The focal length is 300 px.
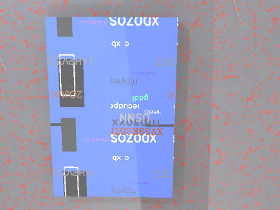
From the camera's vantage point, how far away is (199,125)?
14.52 inches

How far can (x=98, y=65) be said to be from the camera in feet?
1.108

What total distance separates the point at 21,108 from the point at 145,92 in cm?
15.5

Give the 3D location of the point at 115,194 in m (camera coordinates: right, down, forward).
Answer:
(-0.030, 0.110, 0.365)

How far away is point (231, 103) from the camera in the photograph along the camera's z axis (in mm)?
364

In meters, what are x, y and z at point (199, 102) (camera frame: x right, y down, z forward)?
(0.073, -0.003, 0.364)

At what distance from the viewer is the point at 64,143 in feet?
1.160

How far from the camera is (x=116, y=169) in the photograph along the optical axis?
359mm

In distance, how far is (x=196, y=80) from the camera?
1.178ft

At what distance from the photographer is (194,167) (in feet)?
1.241

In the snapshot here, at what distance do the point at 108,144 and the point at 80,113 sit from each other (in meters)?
0.049

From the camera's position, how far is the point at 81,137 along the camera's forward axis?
352 millimetres

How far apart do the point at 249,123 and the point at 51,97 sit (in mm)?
240
